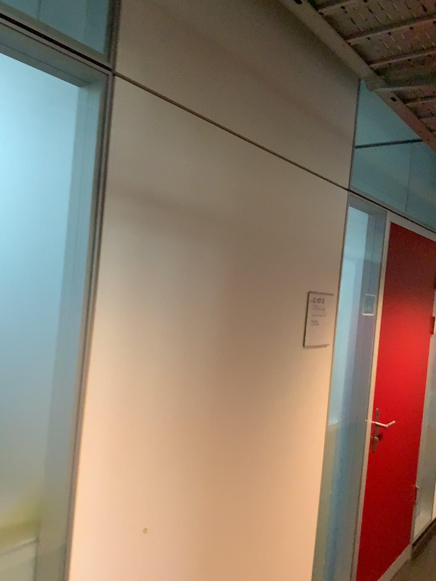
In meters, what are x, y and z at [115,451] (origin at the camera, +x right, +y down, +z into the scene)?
(-0.24, 0.40, 1.16)

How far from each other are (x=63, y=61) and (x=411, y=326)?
2.40 meters

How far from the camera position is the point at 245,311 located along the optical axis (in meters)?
1.54

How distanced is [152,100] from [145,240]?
34 cm

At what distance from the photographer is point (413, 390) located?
2.92m

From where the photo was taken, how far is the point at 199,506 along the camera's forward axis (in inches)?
56.5

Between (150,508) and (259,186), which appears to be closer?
(150,508)

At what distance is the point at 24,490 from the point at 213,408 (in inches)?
21.7

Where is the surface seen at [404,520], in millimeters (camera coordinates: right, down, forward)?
(1202, 1514, 3111)

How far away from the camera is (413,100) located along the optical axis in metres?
1.50

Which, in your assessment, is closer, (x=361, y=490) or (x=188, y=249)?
(x=188, y=249)

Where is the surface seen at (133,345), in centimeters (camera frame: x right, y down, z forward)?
(-20, 15, 118)

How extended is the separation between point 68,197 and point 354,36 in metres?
0.79

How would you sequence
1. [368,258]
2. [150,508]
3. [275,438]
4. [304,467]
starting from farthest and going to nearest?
[368,258], [304,467], [275,438], [150,508]

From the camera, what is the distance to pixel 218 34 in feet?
4.40

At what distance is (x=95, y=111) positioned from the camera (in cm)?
107

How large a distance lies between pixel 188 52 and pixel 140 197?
0.42 meters

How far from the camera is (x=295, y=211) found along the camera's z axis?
1.75m

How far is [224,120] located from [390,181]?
2.97 m

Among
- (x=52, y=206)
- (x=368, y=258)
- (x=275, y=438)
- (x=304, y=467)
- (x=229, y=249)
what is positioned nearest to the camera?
(x=52, y=206)

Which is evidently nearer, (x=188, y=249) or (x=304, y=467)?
(x=188, y=249)

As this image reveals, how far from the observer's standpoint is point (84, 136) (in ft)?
3.57

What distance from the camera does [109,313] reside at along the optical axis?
3.65ft
